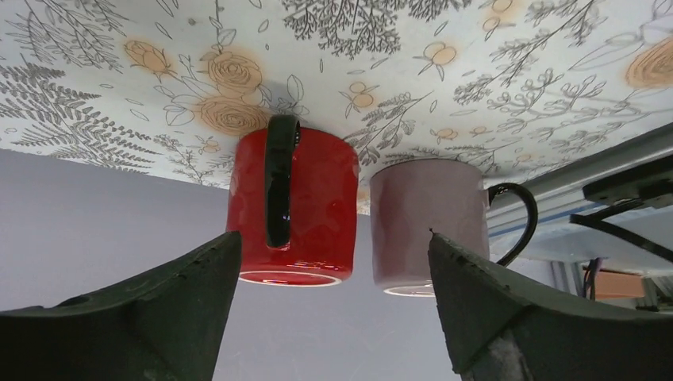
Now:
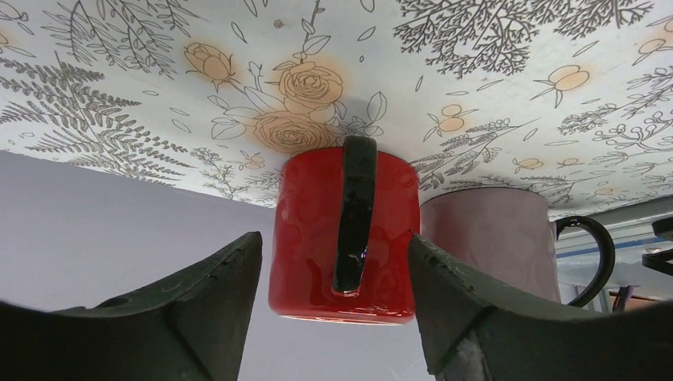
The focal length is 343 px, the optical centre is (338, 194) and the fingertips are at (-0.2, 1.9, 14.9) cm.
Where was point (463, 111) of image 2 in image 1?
[368, 88]
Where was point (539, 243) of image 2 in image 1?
[472, 211]
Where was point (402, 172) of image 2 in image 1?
[337, 149]
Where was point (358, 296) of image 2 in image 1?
[290, 250]
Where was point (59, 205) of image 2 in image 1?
[46, 196]
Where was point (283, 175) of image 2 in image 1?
[235, 157]
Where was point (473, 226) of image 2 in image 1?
[411, 199]
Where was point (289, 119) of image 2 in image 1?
[227, 103]
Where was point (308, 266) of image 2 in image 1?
[252, 233]
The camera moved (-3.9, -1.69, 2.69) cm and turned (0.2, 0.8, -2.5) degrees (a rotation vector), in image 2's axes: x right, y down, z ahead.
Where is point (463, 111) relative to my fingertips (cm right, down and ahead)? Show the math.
Match in image 1: (368, 88)
Lens distortion: small
Corrected for the turn = (368, 88) rotated by (-0.2, -0.8, 2.5) degrees = (368, 91)
Parallax in x = 368 - 463 = -95 px
Pixels from centre = 368 - 338 = 30 px
Depth = (focal length * move right - pixels from centre * move ahead) / parallax = (343 * (-3.9) - 30 * 2.69) / (-95) = (-1337.7 - 80.7) / (-95) = -1418.4 / (-95) = 14.9 cm
Right of the camera = (x - centre x) * depth / focal length = (463 - 338) * 14.9 / 343 = 5.4 cm
Down from the camera = (y - centre y) * depth / focal length = (111 - 194) * 14.9 / 343 = -3.6 cm
From the fingertips = (right, down, depth) - fingertips = (5.4, -3.6, 14.9) - (-0.2, 1.9, 14.9) = (5.6, -5.5, 0.0) cm
Would closing now pinch that exact spot? no
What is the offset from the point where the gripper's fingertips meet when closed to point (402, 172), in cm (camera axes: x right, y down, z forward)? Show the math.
Match in image 1: (337, 149)
Lens distortion: small
Corrected for the turn = (337, 149) rotated by (-0.2, -0.8, 2.5) degrees = (334, 150)
Parallax in x = 334 - 402 = -68 px
Pixels from centre = 334 - 338 = -4 px
Depth = (focal length * move right - pixels from centre * move ahead) / parallax = (343 * (-3.9) - (-4) * 2.69) / (-68) = (-1337.7 - (-10.76)) / (-68) = -1326.94 / (-68) = 19.5 cm
Right of the camera = (x - centre x) * depth / focal length = (402 - 338) * 19.5 / 343 = 3.6 cm
Down from the camera = (y - centre y) * depth / focal length = (172 - 194) * 19.5 / 343 = -1.3 cm
From the fingertips = (right, down, depth) - fingertips = (3.6, -1.3, 19.5) - (-0.2, 1.9, 14.9) = (3.8, -3.2, 4.6) cm
Would closing now pinch that exact spot? no
